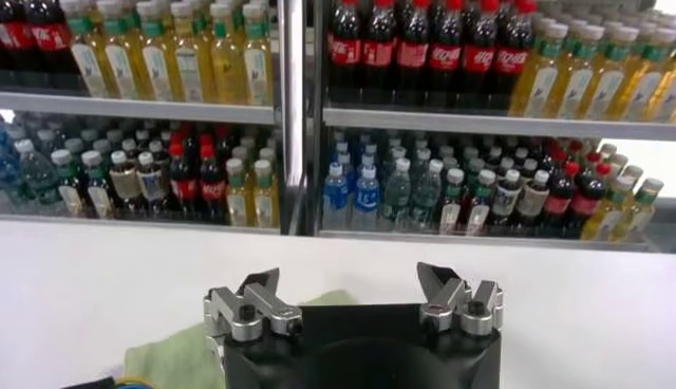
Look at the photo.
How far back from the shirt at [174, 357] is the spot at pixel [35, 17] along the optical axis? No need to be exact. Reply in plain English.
19 in more distance.
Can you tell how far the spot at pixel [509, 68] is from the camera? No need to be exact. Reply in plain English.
The depth is 29 in.
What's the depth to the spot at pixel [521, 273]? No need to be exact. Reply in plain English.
It's 11 in away.
